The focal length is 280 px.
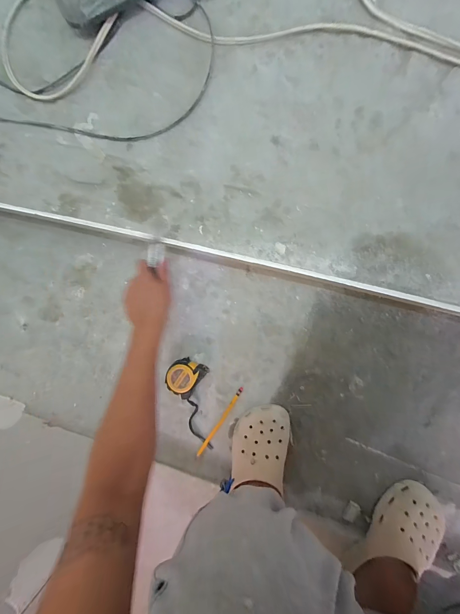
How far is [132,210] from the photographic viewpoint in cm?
62.2

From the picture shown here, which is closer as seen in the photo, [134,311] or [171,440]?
[134,311]

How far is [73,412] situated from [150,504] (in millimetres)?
269

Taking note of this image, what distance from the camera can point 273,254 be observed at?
58.6 cm

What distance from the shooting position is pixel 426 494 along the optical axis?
516 mm

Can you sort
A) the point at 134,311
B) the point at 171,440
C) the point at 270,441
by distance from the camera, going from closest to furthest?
the point at 134,311 < the point at 270,441 < the point at 171,440

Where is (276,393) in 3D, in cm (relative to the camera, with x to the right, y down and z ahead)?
(9.9, 18.3, 59.1)

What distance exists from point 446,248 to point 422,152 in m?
0.193

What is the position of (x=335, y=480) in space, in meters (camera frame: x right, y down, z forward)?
(0.218, 0.356, 0.576)

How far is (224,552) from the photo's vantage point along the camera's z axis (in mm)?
183

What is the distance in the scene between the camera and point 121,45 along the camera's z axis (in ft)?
1.990

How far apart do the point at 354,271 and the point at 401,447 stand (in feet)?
1.194

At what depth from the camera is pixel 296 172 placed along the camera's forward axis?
57.7 centimetres

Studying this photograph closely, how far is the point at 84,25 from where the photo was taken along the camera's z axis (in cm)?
59.9

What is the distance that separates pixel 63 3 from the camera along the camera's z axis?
589 millimetres

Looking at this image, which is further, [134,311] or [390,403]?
[390,403]

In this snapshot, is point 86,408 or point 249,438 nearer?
point 249,438

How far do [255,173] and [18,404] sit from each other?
744mm

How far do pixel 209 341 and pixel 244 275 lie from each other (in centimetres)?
16.0

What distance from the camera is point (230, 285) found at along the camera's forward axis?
23.56 inches

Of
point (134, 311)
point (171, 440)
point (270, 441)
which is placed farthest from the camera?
point (171, 440)

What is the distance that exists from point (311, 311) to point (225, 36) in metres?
0.604

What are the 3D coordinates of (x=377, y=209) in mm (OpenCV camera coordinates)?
(297, -196, 565)
